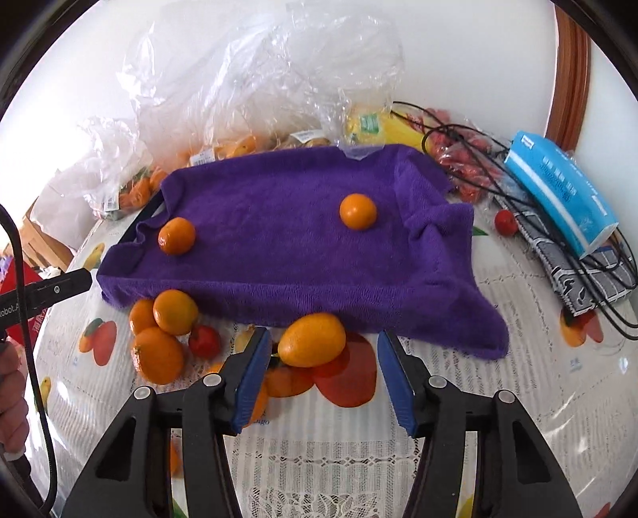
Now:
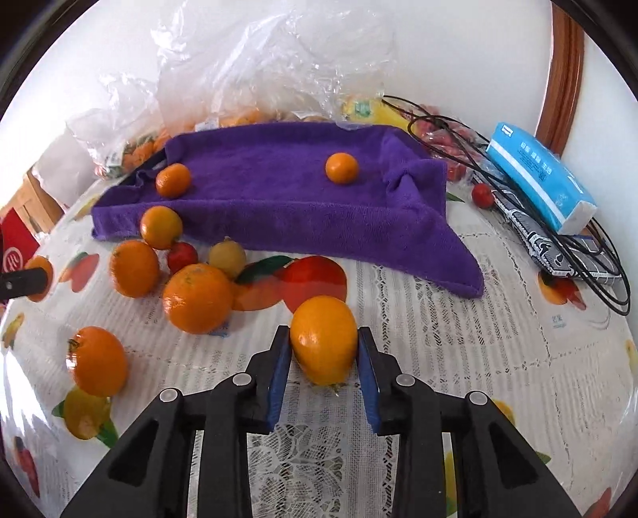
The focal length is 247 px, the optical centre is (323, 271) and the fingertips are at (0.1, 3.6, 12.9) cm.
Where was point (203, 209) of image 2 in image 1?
[217, 292]
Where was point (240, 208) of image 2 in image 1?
[257, 294]
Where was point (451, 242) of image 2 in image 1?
[478, 309]
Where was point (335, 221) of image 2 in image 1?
[360, 303]
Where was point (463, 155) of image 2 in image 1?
[483, 174]
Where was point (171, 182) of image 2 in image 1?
[175, 241]
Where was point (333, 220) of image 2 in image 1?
[358, 303]
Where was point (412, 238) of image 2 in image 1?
[439, 310]
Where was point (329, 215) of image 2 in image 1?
[353, 300]
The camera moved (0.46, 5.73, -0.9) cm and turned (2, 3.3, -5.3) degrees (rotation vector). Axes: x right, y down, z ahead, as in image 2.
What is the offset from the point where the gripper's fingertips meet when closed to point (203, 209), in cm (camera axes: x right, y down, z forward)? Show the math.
In image 1: (217, 292)
Lens distortion: too large to triangulate
Depth by eye ≈ 15.9 cm
Right of the camera ≈ -8.6 cm
Down from the camera ≈ -4.4 cm
Offset = (right, down, depth) - fingertips = (-8.6, -4.4, 15.9) - (0.1, 3.6, 12.9) = (-8.7, -8.0, 3.0) cm
Between the fingers? no
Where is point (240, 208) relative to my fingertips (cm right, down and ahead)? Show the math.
In image 1: (257, 294)
Lens distortion: small
Corrected for the turn = (257, 294) rotated by (-2, -3.3, 5.3) degrees = (239, 296)
Disparity in y = 296 - 208 = 88 px
Pixels from centre = 296 - 271 = 25 px
Depth = (focal length * move down - pixels from centre * move ahead) / disparity = (247 * 5.73 - 25 * (-0.9)) / 88 = (1415.31 - (-22.5)) / 88 = 1437.81 / 88 = 16.3 cm
Right of the camera ≈ -5.9 cm
Down from the camera ≈ -4.5 cm
Offset = (right, down, depth) - fingertips = (-5.9, -4.5, 16.3) - (0.1, 3.6, 12.9) = (-6.0, -8.1, 3.4) cm
Between the fingers? no
